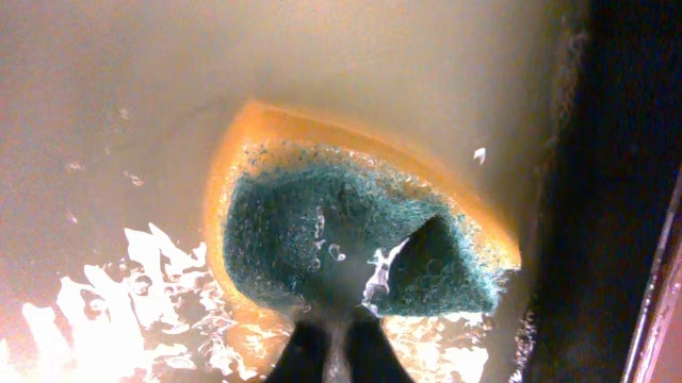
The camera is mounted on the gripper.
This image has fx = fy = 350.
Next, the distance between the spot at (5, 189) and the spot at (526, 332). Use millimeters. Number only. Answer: 163
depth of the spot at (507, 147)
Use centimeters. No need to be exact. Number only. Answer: 10
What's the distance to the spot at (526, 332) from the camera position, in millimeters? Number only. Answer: 115
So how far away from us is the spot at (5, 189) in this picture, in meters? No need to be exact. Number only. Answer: 0.09
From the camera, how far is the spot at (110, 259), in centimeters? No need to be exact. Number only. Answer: 10
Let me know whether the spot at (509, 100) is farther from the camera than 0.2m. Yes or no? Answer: No
